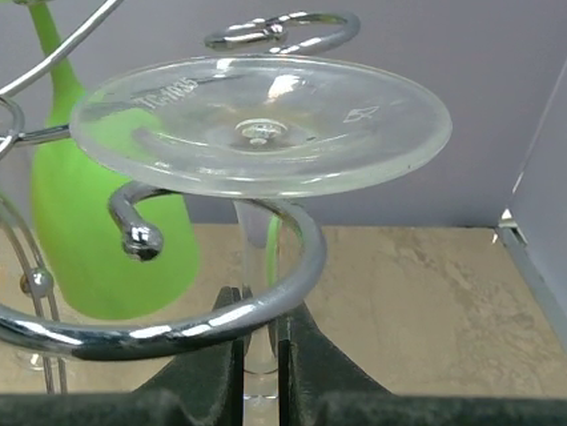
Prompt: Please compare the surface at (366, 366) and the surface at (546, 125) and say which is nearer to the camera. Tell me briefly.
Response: Looks like the surface at (366, 366).

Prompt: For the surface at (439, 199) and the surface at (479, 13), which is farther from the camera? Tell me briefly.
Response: I think the surface at (439, 199).

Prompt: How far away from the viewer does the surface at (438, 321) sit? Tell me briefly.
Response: The surface at (438, 321) sits about 52.5cm away.

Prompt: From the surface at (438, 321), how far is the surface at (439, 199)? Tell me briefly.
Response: Approximately 20.9cm.

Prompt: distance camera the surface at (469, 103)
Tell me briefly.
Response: It's about 60.7cm away.

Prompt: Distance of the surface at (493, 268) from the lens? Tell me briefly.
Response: The depth is 59.6cm.

